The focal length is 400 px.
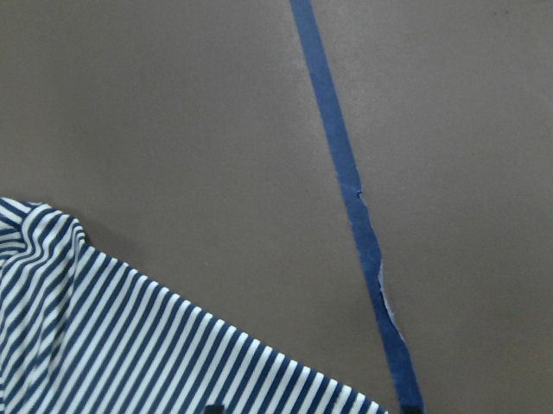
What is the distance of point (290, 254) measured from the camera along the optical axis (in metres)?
0.188

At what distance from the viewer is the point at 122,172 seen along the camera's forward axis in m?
0.207

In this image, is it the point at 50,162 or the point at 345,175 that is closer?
the point at 345,175

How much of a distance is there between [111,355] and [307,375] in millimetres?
93

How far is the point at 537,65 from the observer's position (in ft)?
0.613

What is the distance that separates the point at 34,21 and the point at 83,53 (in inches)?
1.60

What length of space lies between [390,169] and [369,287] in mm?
56

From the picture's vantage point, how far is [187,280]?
0.193 m

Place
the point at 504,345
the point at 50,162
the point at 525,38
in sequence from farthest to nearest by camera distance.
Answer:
the point at 50,162
the point at 525,38
the point at 504,345

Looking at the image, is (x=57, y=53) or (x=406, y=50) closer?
(x=406, y=50)

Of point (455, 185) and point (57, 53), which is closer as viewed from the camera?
point (455, 185)

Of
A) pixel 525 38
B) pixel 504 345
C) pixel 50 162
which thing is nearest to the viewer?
pixel 504 345

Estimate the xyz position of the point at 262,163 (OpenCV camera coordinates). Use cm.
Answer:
(-0.8, -2.1, 19.7)

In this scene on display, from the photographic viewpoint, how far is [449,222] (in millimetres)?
180

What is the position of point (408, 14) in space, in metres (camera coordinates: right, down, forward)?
(0.066, -0.096, 0.200)

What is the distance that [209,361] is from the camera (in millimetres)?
182

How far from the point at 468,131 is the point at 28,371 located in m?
0.234

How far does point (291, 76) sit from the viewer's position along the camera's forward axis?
20.3 centimetres

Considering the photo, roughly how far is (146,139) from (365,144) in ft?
0.366

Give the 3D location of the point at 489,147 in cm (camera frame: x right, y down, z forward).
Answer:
(9.7, -2.7, 18.3)

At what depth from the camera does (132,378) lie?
18.6cm

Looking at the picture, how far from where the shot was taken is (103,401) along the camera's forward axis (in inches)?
7.25

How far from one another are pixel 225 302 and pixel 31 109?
15.3 cm
